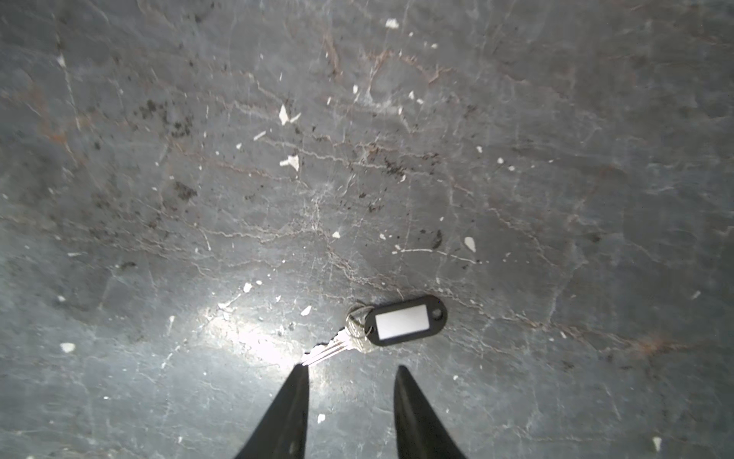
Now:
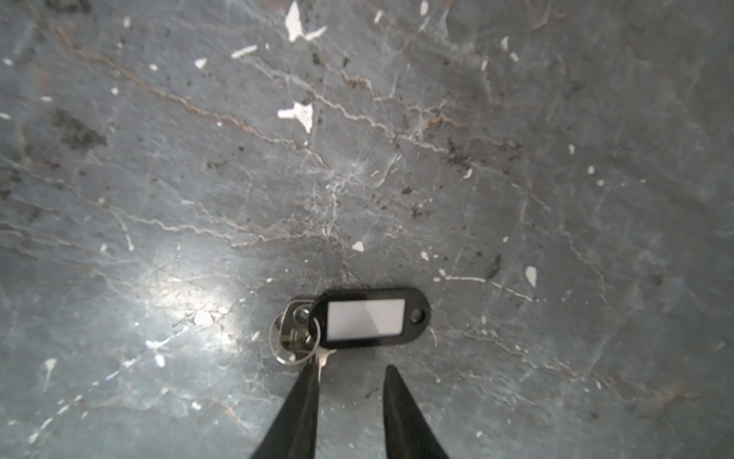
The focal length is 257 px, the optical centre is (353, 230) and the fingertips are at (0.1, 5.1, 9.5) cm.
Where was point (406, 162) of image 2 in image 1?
[359, 178]
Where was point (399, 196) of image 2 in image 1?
[358, 199]
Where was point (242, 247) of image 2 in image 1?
[266, 242]
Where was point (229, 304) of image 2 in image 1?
[262, 278]
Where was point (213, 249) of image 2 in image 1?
[251, 245]
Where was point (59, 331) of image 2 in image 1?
[176, 299]
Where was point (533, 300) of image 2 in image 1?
[477, 262]
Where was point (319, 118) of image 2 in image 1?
[302, 161]
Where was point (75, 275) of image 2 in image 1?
[183, 266]
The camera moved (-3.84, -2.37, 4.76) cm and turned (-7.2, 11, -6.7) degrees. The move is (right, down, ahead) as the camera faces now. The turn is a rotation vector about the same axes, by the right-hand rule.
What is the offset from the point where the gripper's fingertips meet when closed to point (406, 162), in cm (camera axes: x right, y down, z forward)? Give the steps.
In image 1: (359, 178)
Lens distortion: small
Corrected for the turn = (359, 178) rotated by (7.2, -11, 6.7) degrees = (317, 141)
Shift in x = 317 - 406 = -89 px
Pixels from centre = 317 - 353 = -36 px
Depth = (focal length * move right - pixels from centre * move ahead) / shift = (257 * (-3.84) - (-36) * 4.76) / (-89) = (-986.88 - (-171.36)) / (-89) = -815.52 / (-89) = 9.2 cm
Right of the camera = (x - centre x) * depth / focal length = (406 - 353) * 9.2 / 257 = 1.9 cm
Down from the camera = (y - centre y) * depth / focal length = (162 - 230) * 9.2 / 257 = -2.4 cm
From the fingertips = (right, down, depth) - fingertips = (1.9, -2.4, 9.2) - (0.1, 5.1, 9.5) = (1.8, -7.5, -0.3) cm
Is that point where the fingertips would close? no
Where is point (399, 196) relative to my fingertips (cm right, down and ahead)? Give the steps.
In image 1: (358, 199)
Lens distortion: small
Corrected for the turn = (358, 199) rotated by (7.2, -11, 6.7) degrees = (313, 163)
Shift in x = 313 - 399 = -86 px
Pixels from centre = 313 - 353 = -40 px
Depth = (focal length * move right - pixels from centre * move ahead) / shift = (257 * (-3.84) - (-40) * 4.76) / (-86) = (-986.88 - (-190.4)) / (-86) = -796.48 / (-86) = 9.3 cm
Right of the camera = (x - centre x) * depth / focal length = (399 - 353) * 9.3 / 257 = 1.7 cm
Down from the camera = (y - centre y) * depth / focal length = (196 - 230) * 9.3 / 257 = -1.2 cm
From the fingertips = (right, down, depth) - fingertips = (1.7, -1.2, 9.3) - (0.1, 5.1, 9.5) = (1.6, -6.3, -0.2) cm
Is that point where the fingertips would close? no
